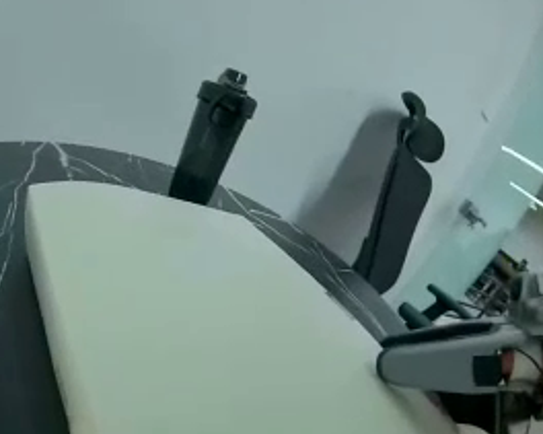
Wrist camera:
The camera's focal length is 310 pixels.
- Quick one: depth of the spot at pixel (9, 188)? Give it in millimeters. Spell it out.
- three hundred two millimetres
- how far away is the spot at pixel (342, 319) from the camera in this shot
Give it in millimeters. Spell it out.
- two hundred fifteen millimetres
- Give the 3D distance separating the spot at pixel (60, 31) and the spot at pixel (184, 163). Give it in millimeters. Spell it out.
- five hundred eleven millimetres
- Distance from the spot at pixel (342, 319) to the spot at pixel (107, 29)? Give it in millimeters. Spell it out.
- eight hundred nineteen millimetres
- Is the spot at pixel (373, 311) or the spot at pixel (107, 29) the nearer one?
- the spot at pixel (373, 311)
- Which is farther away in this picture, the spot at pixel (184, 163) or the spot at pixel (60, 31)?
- the spot at pixel (60, 31)
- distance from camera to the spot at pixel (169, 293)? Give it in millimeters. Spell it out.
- one hundred thirty-nine millimetres
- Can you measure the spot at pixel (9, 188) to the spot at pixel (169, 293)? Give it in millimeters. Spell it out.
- three hundred twenty-three millimetres
